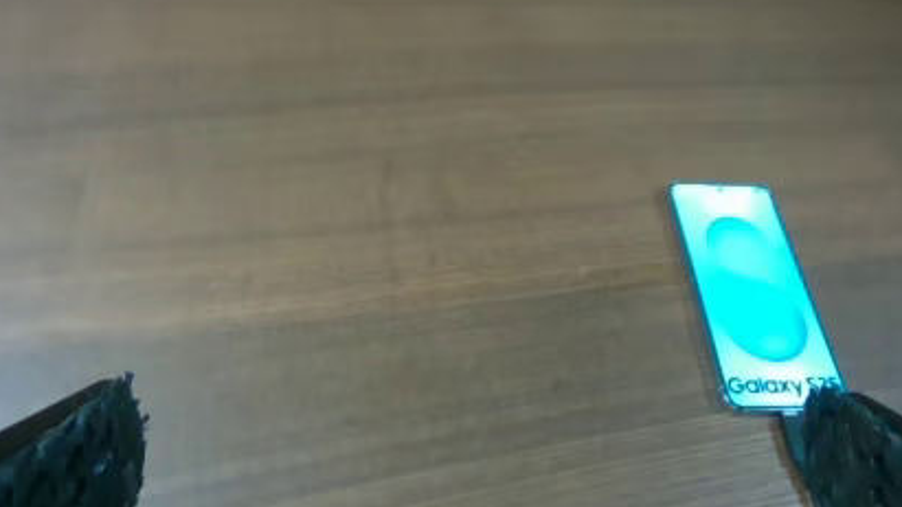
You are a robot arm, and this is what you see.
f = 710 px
Prompt: what depth is the phone at
(Unit: cm) Format: JSON
Response: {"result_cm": 38.3}

Prompt: What does the phone measure lengthwise in cm? Format: JSON
Response: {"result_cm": 14.3}

